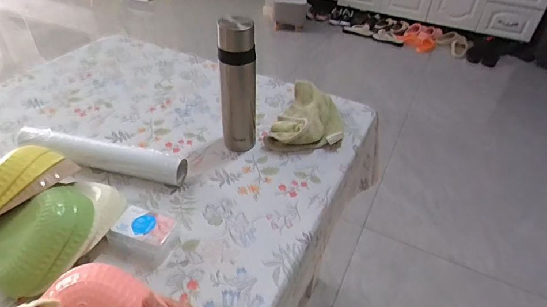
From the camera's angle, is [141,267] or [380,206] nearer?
[141,267]

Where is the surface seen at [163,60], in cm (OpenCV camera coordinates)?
(-29.9, -25.4, 98.8)

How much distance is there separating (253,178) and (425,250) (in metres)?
1.043

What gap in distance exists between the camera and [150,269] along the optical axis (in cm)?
50.1

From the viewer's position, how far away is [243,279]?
0.494m

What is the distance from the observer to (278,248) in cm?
53.5

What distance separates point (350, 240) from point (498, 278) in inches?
21.51

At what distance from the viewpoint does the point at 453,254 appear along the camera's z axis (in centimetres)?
143.7

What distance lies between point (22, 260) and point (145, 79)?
0.560 m

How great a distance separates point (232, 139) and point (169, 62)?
41.0 centimetres

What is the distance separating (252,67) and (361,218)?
108.0cm

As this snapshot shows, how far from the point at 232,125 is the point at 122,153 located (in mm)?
196

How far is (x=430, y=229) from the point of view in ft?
5.063

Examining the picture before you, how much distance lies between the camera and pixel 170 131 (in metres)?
0.741

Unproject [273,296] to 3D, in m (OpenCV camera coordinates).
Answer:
(0.000, 0.187, 0.475)

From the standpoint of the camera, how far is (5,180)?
45.9cm

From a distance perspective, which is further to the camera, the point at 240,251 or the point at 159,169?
the point at 159,169

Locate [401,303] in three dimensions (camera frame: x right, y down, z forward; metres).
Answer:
(0.445, 0.523, 1.266)

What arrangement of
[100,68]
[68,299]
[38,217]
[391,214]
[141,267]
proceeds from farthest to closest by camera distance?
[391,214], [100,68], [141,267], [38,217], [68,299]

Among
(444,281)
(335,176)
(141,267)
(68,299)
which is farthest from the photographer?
(444,281)

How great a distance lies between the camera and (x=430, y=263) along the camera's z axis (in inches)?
54.37

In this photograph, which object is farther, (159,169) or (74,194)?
(159,169)

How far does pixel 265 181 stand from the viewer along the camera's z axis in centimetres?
64.1
